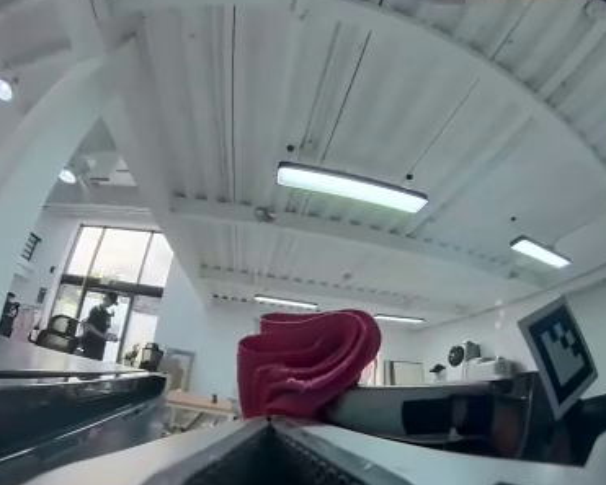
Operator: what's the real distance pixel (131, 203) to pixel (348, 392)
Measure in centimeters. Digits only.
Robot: 711
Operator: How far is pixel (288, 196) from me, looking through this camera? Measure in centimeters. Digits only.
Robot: 255
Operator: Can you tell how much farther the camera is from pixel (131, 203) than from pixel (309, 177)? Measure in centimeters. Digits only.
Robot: 377
